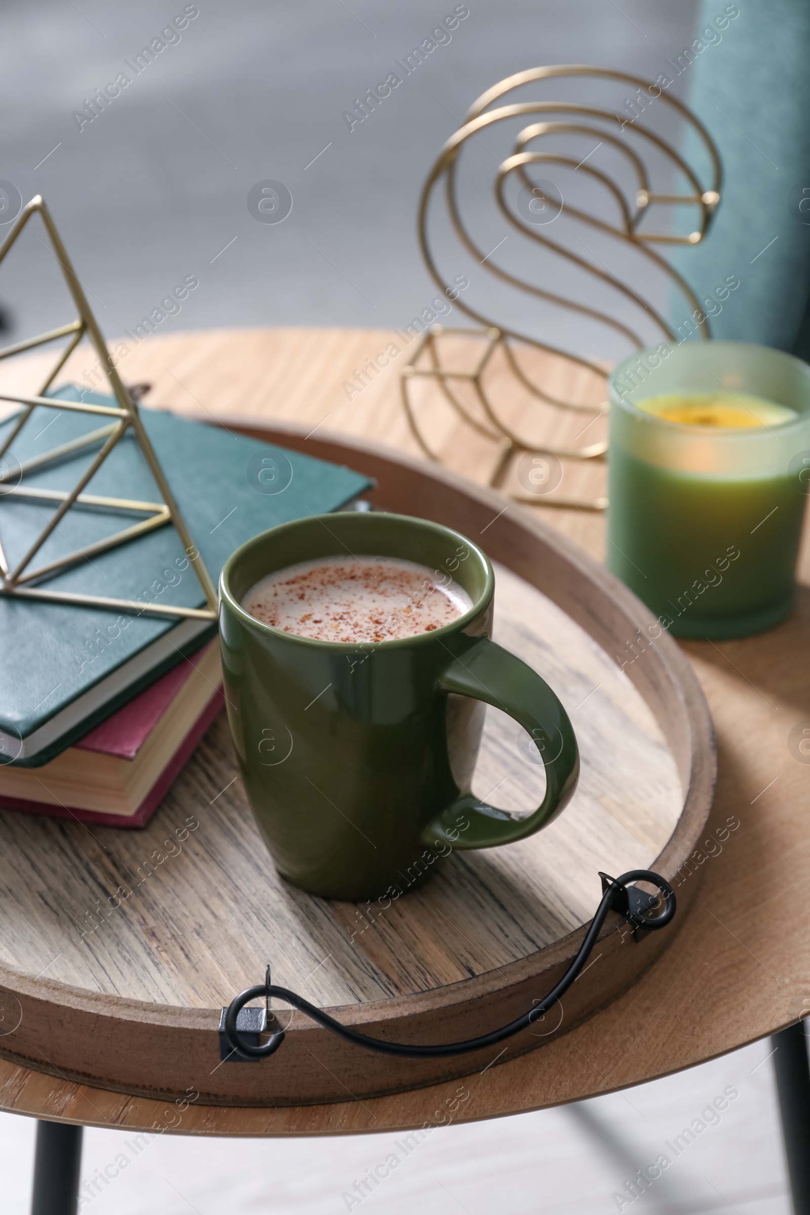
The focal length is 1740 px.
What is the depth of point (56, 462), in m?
0.694
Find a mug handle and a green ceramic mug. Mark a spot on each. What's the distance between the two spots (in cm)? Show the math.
Mug handle: pixel (536, 720), depth ~ 50.4 cm
Green ceramic mug: pixel (376, 720), depth ~ 51.7 cm
Gap across the image ~ 4.6 cm
Depth gap = 51.7 - 50.4 = 1.3 cm
Distance = sqrt(gap across the image**2 + depth gap**2) = sqrt(4.6**2 + 1.3**2) = 4.8 cm
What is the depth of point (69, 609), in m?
0.607
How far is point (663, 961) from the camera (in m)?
0.554
